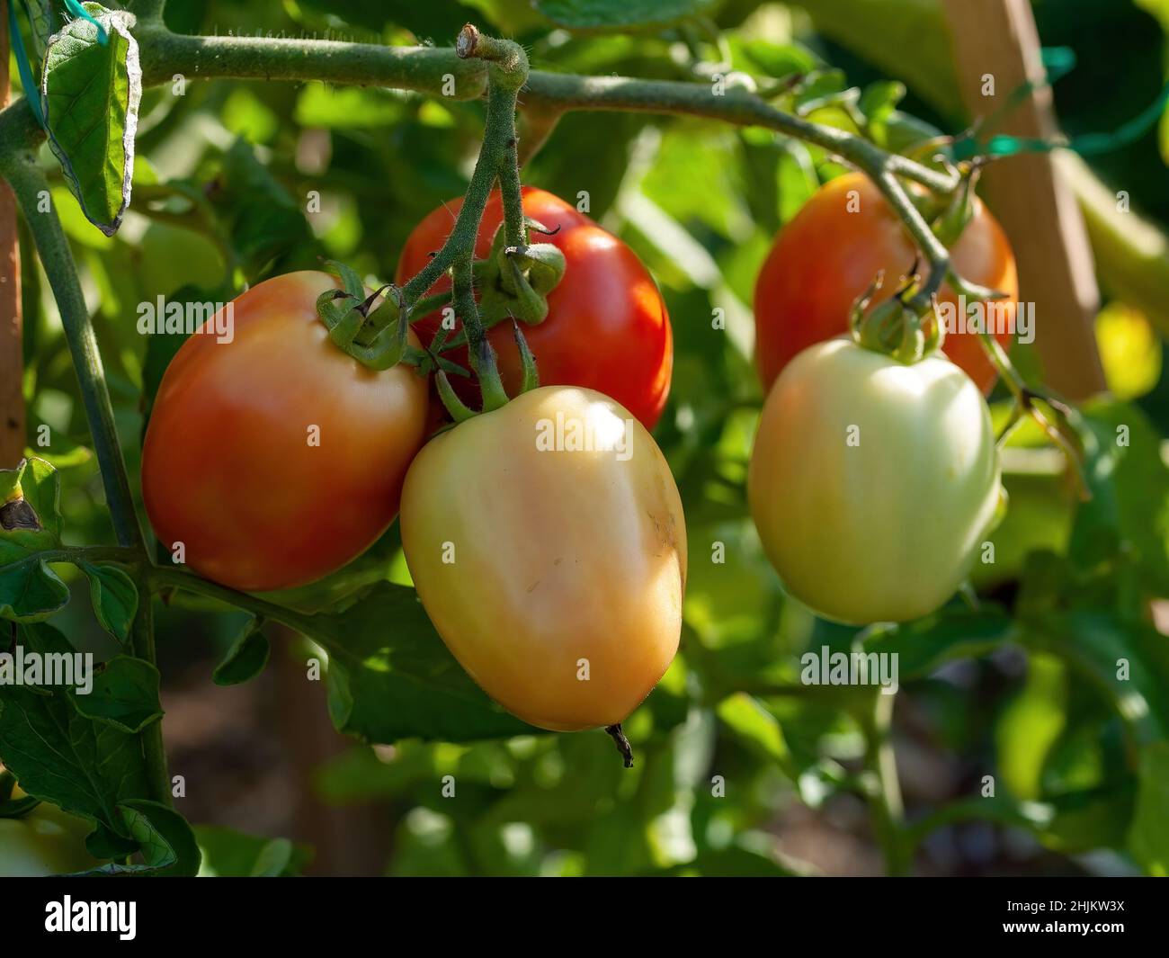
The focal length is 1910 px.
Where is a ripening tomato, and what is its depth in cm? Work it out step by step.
Pixel: (549, 555)
Endpoints: (510, 402), (596, 725)
Apparent size = √((596 − 510)² + (725 − 402)²) = 334 px
Actual size ≈ 6.3 cm
Depth = focal length × actual size / apparent size = 1910 × 6.3 / 334 = 36.0 cm
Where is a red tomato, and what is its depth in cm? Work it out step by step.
Pixel: (272, 449)
Endpoints: (229, 585), (334, 281)
Apparent size = √((334 − 229)² + (585 − 281)²) = 322 px
Actual size ≈ 6.3 cm
Depth = focal length × actual size / apparent size = 1910 × 6.3 / 322 = 37.4 cm
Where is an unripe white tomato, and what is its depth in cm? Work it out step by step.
Pixel: (873, 481)
Endpoints: (869, 350), (878, 619)
Apparent size = √((878 − 869)² + (619 − 350)²) = 269 px
Actual size ≈ 5.6 cm
Depth = focal length × actual size / apparent size = 1910 × 5.6 / 269 = 39.8 cm
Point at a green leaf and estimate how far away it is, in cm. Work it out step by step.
Pixel: (401, 676)
Endpoints: (316, 615), (537, 732)
Apparent size = √((537 − 316)² + (732 − 615)²) = 250 px
Actual size ≈ 5.4 cm
Depth = focal length × actual size / apparent size = 1910 × 5.4 / 250 = 41.3 cm
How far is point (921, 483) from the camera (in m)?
0.390
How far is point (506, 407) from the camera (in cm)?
36.6
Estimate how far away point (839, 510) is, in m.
0.393
